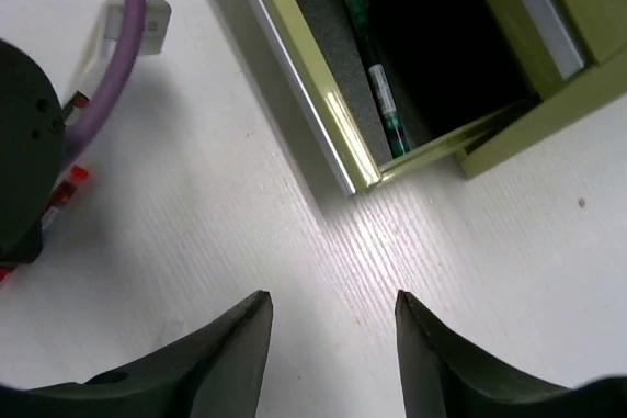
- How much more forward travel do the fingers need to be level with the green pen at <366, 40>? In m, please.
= 0.186
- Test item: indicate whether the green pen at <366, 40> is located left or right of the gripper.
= right
